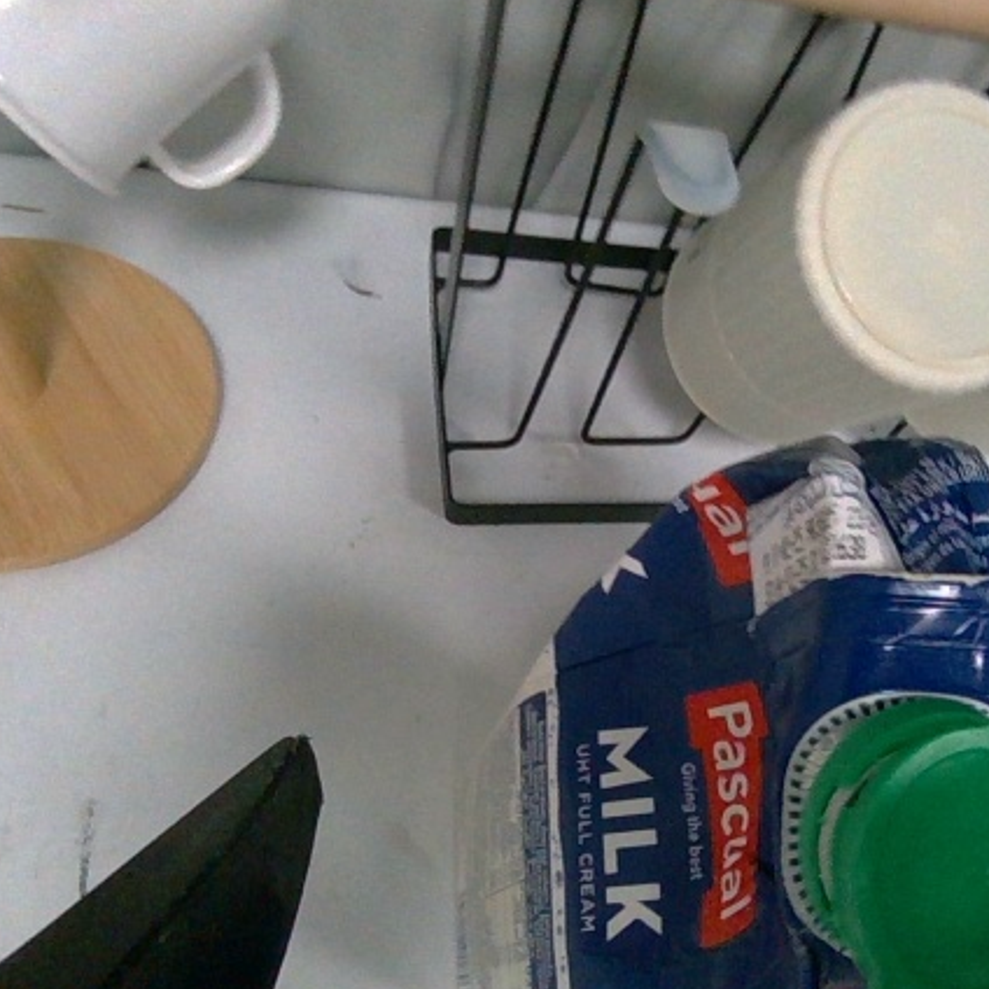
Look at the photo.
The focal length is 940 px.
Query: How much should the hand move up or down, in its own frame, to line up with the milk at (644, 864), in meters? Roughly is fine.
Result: 0.04 down
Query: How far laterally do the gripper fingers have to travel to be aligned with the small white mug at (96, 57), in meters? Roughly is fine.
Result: 0.12 left
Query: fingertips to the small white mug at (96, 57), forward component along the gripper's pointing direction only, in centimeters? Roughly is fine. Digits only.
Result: 15
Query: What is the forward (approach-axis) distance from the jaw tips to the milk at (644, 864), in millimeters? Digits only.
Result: 18
